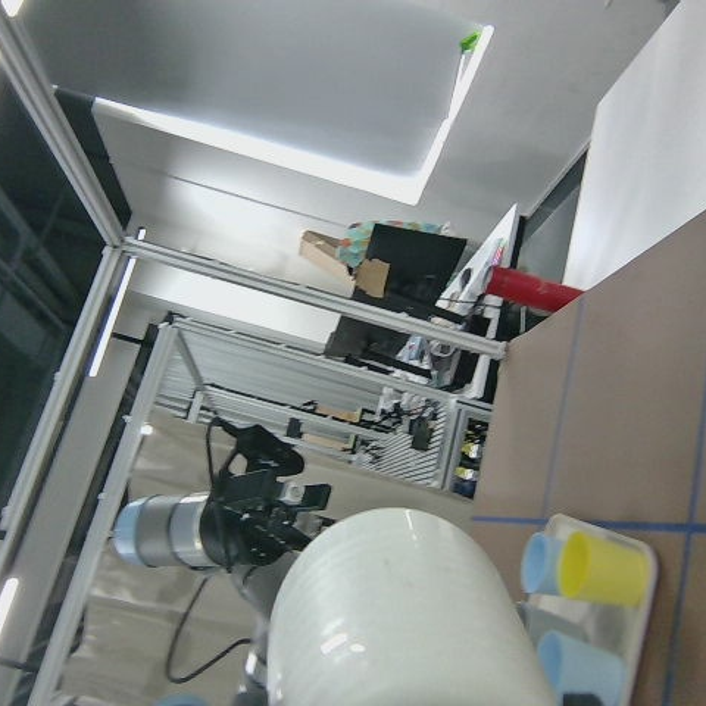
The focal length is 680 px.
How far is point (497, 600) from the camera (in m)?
0.23
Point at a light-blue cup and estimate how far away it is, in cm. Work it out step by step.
Location: (540, 558)
Opposite edges: (539, 592), (543, 533)
Apparent size = √((543 - 539)² + (592 - 533)²) = 59 px
Physical size ≈ 7.0 cm
Depth = focal length · physical size / apparent size = 680 · 7.0 / 59 = 80.7 cm
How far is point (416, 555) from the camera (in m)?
0.20
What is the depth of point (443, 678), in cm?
15.7
